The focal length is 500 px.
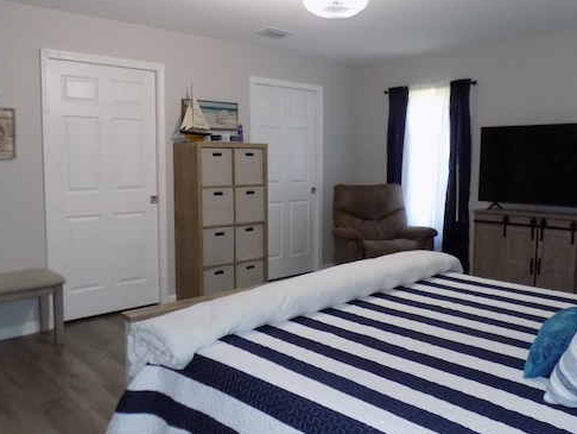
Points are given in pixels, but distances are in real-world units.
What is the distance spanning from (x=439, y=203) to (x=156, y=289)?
2.93m

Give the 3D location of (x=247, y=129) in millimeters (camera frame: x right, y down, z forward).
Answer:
(-398, -853, 4815)

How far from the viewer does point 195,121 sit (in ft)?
13.8

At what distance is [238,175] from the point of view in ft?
14.0

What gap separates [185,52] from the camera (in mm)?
4311

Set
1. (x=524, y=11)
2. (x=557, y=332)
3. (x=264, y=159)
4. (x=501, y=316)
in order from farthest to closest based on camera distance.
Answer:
1. (x=264, y=159)
2. (x=524, y=11)
3. (x=501, y=316)
4. (x=557, y=332)

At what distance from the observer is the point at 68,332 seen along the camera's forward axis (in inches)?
146

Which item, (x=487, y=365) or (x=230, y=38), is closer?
(x=487, y=365)

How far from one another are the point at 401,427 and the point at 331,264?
4482 millimetres

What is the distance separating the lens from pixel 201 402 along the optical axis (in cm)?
167

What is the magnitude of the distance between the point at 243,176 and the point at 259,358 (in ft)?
9.06

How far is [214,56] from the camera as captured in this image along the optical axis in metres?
4.50

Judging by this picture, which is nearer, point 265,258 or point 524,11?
point 524,11

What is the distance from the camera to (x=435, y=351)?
1761 mm

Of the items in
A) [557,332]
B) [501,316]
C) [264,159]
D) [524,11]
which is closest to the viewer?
[557,332]

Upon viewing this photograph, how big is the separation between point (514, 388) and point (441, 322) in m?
0.58

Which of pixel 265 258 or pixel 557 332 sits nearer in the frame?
pixel 557 332

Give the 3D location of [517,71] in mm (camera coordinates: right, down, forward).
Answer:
(2088, -1324, 4518)

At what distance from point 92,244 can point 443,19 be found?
129 inches

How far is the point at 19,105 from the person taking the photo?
352 cm

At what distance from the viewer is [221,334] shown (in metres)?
1.84

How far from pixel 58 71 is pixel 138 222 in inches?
51.8

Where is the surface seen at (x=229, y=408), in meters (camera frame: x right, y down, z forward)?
(-0.18, 0.60, 1.58)
